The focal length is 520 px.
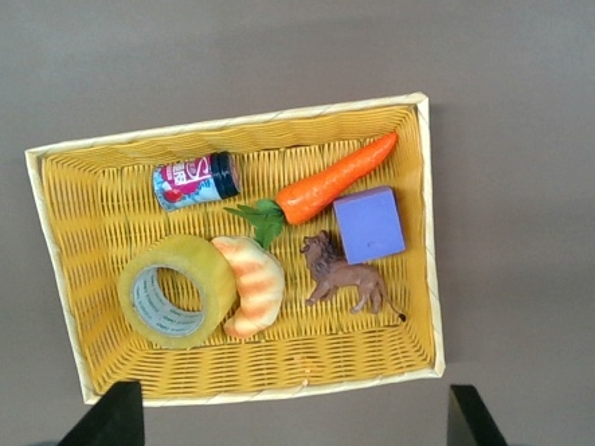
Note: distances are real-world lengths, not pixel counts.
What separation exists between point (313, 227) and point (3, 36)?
15.01 inches

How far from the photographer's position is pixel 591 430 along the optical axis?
1.989 ft

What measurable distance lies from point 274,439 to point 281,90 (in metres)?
0.412

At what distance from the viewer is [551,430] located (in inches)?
24.02

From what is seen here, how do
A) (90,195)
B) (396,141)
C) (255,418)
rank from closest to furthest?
(396,141) < (90,195) < (255,418)

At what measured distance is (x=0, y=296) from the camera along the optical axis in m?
0.623

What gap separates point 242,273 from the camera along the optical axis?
0.555 meters

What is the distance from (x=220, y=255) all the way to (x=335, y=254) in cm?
12.1

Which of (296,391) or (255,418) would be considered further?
(255,418)

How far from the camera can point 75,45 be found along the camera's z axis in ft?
1.811

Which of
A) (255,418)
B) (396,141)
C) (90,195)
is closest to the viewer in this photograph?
(396,141)

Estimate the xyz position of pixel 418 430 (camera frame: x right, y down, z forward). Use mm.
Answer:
(146, 250, 622)

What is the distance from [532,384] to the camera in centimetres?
59.9

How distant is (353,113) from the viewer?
485mm

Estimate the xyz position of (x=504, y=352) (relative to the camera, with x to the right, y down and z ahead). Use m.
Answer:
(0.241, 0.151, 0.593)

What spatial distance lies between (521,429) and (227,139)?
1.587 feet

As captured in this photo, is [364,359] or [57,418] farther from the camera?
[57,418]

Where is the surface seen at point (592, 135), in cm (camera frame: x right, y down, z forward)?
(31.7, -9.4, 53.2)

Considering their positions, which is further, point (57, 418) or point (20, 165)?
point (57, 418)

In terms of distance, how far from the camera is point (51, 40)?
553 mm

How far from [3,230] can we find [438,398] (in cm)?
53.5

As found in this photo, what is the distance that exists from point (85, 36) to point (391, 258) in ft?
1.308

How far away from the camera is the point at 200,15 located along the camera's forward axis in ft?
1.758
